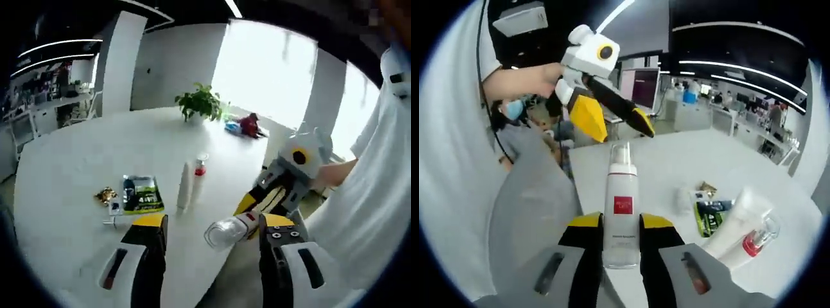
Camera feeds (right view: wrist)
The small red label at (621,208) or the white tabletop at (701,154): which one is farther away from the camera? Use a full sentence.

Of the small red label at (621,208) and the white tabletop at (701,154), the camera is farther from the white tabletop.

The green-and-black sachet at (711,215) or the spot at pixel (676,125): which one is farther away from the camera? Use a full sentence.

Of the green-and-black sachet at (711,215) and the spot at pixel (676,125), the camera is farther from the spot at pixel (676,125).

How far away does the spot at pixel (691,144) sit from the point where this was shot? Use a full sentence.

Measured from the camera, the spot at pixel (691,144) is 69.4 centimeters away.

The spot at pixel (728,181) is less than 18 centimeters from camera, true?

no

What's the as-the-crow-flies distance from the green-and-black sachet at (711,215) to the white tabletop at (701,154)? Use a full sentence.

Measured point to point, the green-and-black sachet at (711,215) and the white tabletop at (701,154) are 38.5 centimeters apart.

